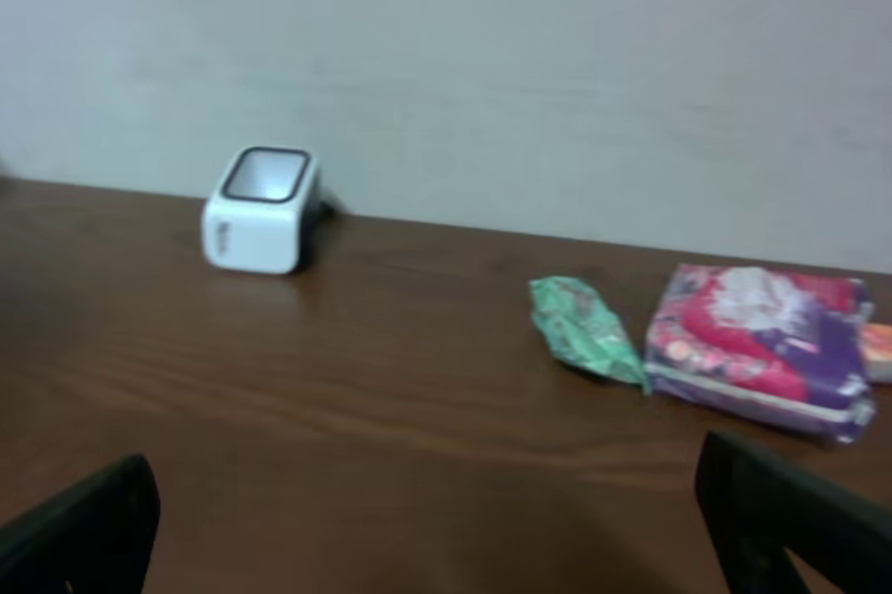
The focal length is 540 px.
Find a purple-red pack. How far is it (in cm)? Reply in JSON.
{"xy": [754, 353], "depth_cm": 34.0}
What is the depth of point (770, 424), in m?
0.354
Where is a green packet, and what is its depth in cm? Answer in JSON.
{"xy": [580, 327], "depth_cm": 38.7}
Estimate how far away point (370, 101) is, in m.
0.561
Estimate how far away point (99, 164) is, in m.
0.650
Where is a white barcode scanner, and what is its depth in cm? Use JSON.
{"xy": [261, 207], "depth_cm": 46.9}
